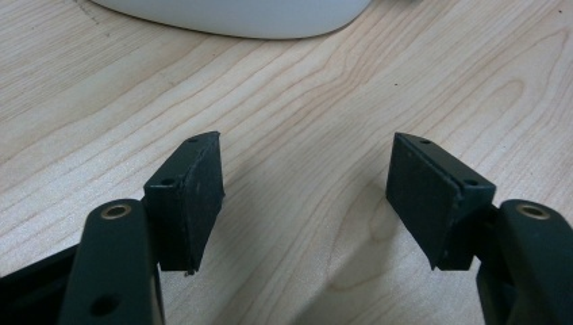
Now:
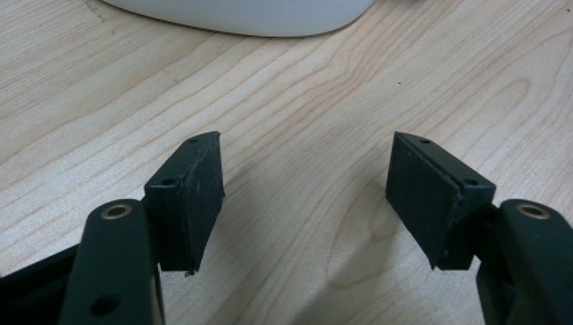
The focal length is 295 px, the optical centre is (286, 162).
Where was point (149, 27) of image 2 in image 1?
[144, 30]
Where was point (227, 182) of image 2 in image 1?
[226, 184]
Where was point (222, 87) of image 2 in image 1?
[219, 89]
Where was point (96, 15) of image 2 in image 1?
[90, 18]
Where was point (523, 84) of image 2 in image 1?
[518, 85]
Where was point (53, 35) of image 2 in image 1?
[46, 38]
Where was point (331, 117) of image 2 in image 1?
[329, 118]
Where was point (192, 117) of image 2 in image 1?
[189, 120]
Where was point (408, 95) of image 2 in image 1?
[405, 96]
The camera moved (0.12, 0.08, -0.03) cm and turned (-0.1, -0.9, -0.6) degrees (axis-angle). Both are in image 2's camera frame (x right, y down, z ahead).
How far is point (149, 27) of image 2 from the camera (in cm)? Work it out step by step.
Match in image 1: (144, 30)
Lens distortion: small
Corrected for the turn = (144, 30) rotated by (0.1, 0.9, 0.6) degrees = (151, 29)
Shift in x = 151 - 149 = 2 px, too small to triangulate
Depth ≈ 14.4 cm
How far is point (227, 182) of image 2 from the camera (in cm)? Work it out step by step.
Match in image 1: (226, 184)
Lens distortion: small
Corrected for the turn = (226, 184) rotated by (0.1, 0.9, 0.6) degrees = (231, 183)
Shift in x = 231 - 227 = 4 px, too small to triangulate
Depth ≈ 11.0 cm
